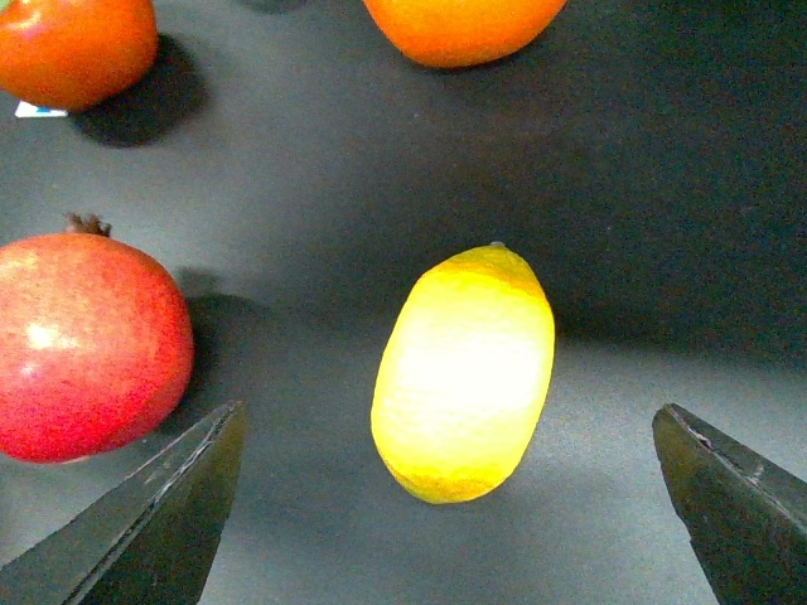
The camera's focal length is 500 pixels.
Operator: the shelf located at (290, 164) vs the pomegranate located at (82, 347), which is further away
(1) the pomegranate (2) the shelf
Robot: (2) the shelf
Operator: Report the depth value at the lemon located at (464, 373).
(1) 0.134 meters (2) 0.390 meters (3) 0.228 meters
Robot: (1) 0.134 meters
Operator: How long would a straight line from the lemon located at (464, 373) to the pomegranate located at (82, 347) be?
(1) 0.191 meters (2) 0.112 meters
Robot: (2) 0.112 meters
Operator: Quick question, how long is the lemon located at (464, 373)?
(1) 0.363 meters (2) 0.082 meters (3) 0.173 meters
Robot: (2) 0.082 meters
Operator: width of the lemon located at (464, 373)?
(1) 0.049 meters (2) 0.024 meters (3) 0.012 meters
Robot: (1) 0.049 meters
